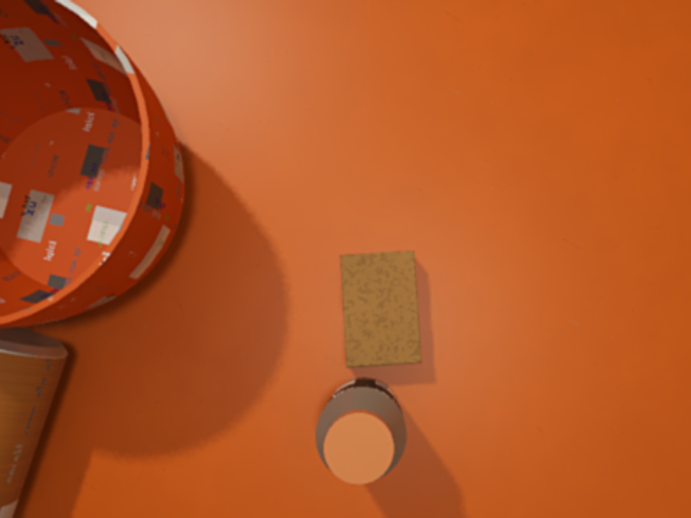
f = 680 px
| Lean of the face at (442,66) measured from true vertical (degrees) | 90 |
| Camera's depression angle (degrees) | 84 |
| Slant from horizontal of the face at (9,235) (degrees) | 0 |
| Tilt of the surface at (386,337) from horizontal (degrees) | 0 |
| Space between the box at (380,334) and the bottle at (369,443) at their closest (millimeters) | 7 |
